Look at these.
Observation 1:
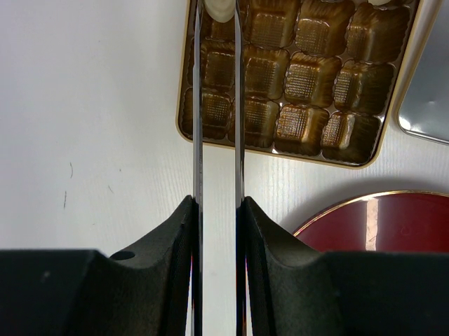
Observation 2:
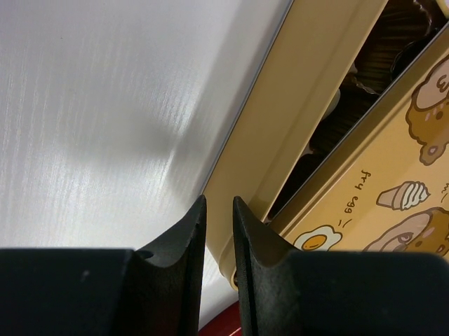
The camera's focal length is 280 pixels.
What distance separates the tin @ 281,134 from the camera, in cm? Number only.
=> 13.8
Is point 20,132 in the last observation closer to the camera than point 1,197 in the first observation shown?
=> Yes
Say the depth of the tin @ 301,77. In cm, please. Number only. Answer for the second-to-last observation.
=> 26.9
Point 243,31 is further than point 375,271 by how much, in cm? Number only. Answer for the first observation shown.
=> 23.1
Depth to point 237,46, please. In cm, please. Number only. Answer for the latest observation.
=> 15.1
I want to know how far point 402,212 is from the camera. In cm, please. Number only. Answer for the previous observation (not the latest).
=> 29.8
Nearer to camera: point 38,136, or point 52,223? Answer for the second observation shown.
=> point 38,136
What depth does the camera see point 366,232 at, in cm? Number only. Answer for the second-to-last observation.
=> 30.8
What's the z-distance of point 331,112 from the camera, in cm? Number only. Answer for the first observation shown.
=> 27.5
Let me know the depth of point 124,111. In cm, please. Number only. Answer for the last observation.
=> 13.9
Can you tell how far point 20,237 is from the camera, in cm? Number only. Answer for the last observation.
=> 14.4
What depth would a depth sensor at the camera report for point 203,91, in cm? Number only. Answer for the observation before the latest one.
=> 28.4
